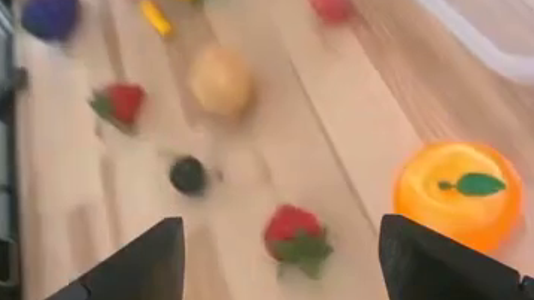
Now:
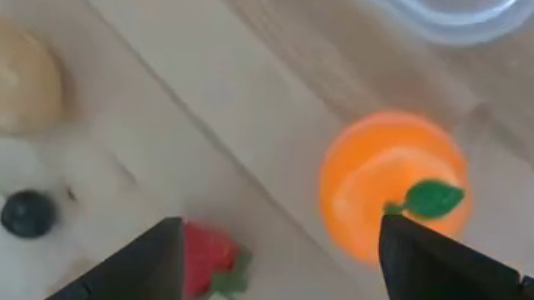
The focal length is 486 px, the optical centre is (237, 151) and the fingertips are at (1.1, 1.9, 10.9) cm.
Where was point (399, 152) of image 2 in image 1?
[459, 148]
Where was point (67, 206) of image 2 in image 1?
[216, 183]
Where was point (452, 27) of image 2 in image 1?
[515, 62]
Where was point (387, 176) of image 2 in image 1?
[446, 162]
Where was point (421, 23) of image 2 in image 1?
[495, 57]
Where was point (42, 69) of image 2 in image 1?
[241, 84]
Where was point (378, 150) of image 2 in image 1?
[446, 145]
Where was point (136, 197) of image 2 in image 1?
[266, 187]
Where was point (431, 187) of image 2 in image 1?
[480, 176]
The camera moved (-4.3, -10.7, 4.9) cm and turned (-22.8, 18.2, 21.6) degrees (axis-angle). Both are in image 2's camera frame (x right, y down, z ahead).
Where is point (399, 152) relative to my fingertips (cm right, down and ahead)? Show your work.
Same point in image 1: (459, 148)
Lens distortion: small
Without the rotation = (459, 148) rotated by (22.8, -18.2, -21.6) degrees = (253, -102)
Disparity in y = -102 - 152 = -254 px
Pixels from centre = -102 - 151 = -253 px
Depth = (focal length * move down - pixels from centre * move ahead) / disparity = (486 * (-10.7) - (-253) * 4.9) / (-254) = (-5200.2 - (-1239.7)) / (-254) = -3960.5 / (-254) = 15.6 cm
Right of the camera = (x - centre x) * depth / focal length = (399 - 237) * 15.6 / 486 = 5.2 cm
Down from the camera = (y - centre y) * depth / focal length = (152 - 151) * 15.6 / 486 = 0.0 cm
From the fingertips = (right, down, depth) - fingertips = (5.2, 0.0, 15.6) - (1.1, 1.9, 10.9) = (4.1, -1.9, 4.7) cm
Between the fingers? no
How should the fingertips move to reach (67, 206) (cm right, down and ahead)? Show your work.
Same point in image 1: (216, 183)
Lens distortion: small
Without the rotation = (216, 183) rotated by (22.8, -18.2, -21.6) degrees = (26, 21)
Disparity in y = 21 - 206 = -185 px
Pixels from centre = 21 - 151 = -130 px
Depth = (focal length * move down - pixels from centre * move ahead) / disparity = (486 * (-10.7) - (-130) * 4.9) / (-185) = (-5200.2 - (-637)) / (-185) = -4563.2 / (-185) = 24.7 cm
Right of the camera = (x - centre x) * depth / focal length = (67 - 237) * 24.7 / 486 = -8.6 cm
Down from the camera = (y - centre y) * depth / focal length = (206 - 151) * 24.7 / 486 = 2.8 cm
From the fingertips = (right, down, depth) - fingertips = (-8.6, 2.8, 24.7) - (1.1, 1.9, 10.9) = (-9.7, 0.9, 13.8) cm
Between the fingers? no
